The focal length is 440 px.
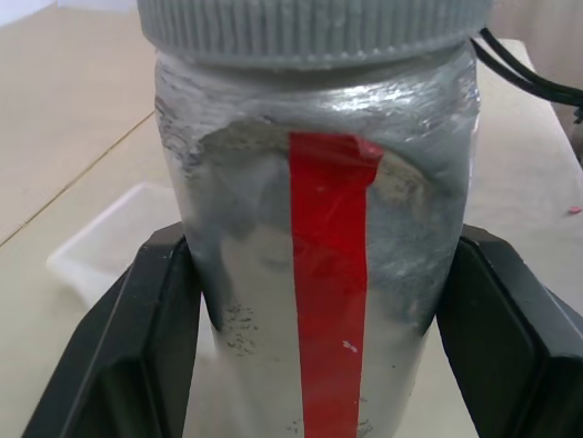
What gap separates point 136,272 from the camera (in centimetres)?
7.3

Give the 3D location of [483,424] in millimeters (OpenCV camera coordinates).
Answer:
(32, 34, 75)

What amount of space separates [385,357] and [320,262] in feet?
0.092

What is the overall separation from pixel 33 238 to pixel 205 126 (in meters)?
0.265

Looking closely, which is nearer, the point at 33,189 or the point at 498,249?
the point at 498,249

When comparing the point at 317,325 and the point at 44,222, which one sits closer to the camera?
the point at 317,325

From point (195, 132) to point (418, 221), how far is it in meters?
0.035

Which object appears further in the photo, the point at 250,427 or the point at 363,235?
the point at 250,427

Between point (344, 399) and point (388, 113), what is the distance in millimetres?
57

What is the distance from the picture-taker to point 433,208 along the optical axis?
6.5 centimetres

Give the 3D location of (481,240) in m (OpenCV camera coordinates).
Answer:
(0.034, 0.004, 0.081)

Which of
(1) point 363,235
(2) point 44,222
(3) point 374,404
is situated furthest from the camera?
(2) point 44,222

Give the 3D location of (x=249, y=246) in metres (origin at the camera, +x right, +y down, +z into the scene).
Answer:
(-0.006, 0.004, 0.066)

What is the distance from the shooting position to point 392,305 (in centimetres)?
7.3

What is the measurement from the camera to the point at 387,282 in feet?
0.228

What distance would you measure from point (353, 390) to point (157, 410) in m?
0.038

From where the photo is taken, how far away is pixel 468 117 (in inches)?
2.53

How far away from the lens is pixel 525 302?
67 mm

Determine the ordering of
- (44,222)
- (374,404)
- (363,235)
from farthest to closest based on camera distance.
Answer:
1. (44,222)
2. (374,404)
3. (363,235)

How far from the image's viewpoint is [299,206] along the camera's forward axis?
0.061m

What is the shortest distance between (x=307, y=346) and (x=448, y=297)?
30mm

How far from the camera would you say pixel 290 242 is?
6.4cm

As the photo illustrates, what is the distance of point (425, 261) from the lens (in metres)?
0.070
